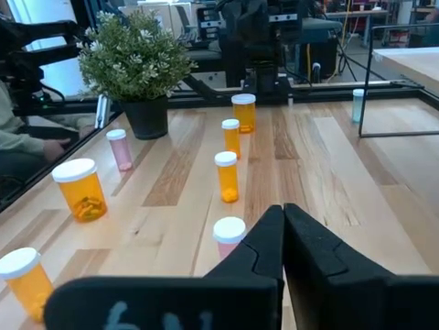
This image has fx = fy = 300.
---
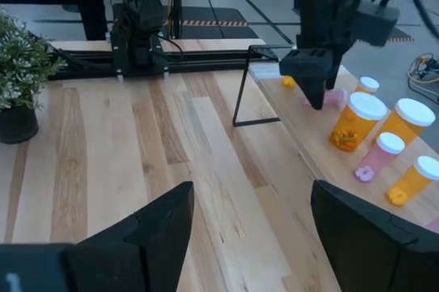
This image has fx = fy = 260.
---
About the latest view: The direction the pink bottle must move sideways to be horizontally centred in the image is left.
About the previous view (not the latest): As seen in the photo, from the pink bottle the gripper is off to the right.
